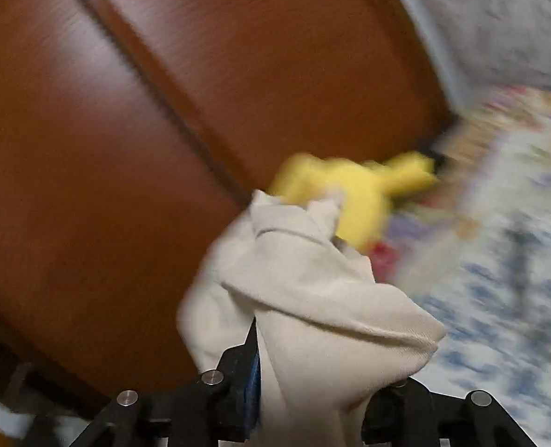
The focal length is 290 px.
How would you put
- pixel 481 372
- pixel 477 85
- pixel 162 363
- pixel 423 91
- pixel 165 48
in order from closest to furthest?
pixel 481 372
pixel 165 48
pixel 162 363
pixel 423 91
pixel 477 85

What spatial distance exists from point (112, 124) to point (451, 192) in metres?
0.728

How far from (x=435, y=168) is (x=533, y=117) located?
0.514 meters

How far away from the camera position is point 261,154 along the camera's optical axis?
0.630 metres

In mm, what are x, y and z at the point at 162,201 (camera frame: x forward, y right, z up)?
(603, -251, 53)

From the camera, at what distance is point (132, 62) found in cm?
49.8

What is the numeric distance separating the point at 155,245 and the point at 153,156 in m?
0.198

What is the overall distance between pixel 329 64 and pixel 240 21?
251 millimetres

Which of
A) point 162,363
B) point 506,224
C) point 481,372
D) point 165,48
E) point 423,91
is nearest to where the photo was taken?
point 481,372

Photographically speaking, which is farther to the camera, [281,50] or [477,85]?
[477,85]

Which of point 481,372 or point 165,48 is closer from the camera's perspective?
point 481,372

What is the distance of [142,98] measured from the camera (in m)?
0.533

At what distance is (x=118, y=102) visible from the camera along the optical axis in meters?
0.511

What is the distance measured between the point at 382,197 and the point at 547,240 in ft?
1.039

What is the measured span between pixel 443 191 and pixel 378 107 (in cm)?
33.9

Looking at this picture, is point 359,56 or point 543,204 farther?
point 359,56

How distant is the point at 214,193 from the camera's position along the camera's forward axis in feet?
2.128

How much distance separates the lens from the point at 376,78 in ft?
2.335

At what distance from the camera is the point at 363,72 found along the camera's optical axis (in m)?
0.690

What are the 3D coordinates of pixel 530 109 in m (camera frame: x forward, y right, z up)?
(0.573, 0.771, 0.388)

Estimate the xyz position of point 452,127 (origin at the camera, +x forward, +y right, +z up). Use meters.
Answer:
(0.763, 0.558, 0.326)

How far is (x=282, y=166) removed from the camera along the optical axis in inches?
25.86

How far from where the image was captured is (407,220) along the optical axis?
529mm
